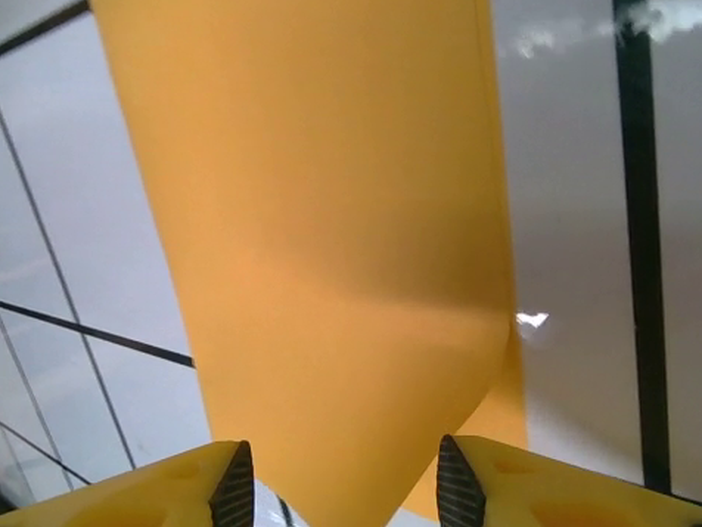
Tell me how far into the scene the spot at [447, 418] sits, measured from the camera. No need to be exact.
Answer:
about 11 centimetres
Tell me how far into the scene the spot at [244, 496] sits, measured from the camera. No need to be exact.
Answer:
about 9 centimetres
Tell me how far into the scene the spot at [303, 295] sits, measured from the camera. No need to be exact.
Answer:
about 13 centimetres
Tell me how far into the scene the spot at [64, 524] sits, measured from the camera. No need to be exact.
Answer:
about 6 centimetres
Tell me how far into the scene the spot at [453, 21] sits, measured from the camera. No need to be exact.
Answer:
about 8 centimetres
